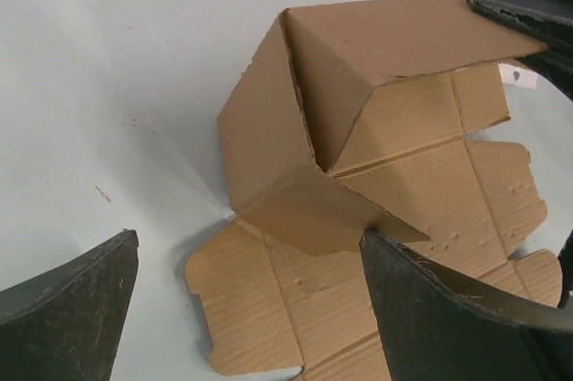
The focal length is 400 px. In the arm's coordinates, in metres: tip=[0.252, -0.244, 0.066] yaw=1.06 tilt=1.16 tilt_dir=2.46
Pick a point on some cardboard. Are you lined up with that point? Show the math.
Cardboard: at (355, 104)
Where the gripper would land if lowered vertically: (204, 247)
Offset right in the picture ~ 0.010 m
Offset up in the picture ~ 0.029 m
Picture right, in the arm's axes = (cos(yaw), sin(yaw)) = (cos(1.06), sin(1.06)) = (0.489, 0.872)
Picture up, in the arm's axes = (-sin(yaw), cos(yaw)) = (-0.872, 0.489)
Move = offset right * picture right + offset up * picture up = 0.010 * (0.489, 0.872) + 0.029 * (-0.872, 0.489) = (-0.020, 0.023) m
Goal = tip + move = (0.252, -0.244) + (-0.020, 0.023) = (0.232, -0.221) m
Distance to move = sqrt((-0.020)**2 + 0.023**2) = 0.030 m
Lined up (within 0.02 m)? 0.030 >= 0.02, so no
